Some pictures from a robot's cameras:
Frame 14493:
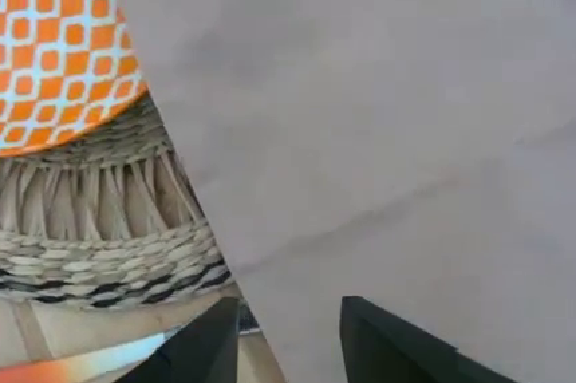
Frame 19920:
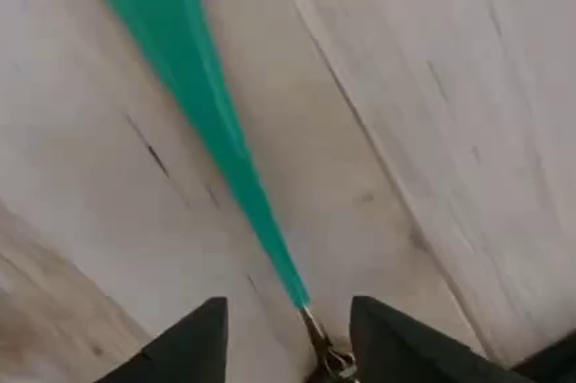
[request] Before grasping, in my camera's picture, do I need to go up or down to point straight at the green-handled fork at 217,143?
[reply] Up
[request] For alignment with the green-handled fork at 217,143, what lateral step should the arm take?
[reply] 1.9 cm left
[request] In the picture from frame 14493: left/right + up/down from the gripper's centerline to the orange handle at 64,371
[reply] 9.8 cm left, 7.5 cm down
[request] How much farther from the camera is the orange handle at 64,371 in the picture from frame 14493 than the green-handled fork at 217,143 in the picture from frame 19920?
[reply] 8.5 cm
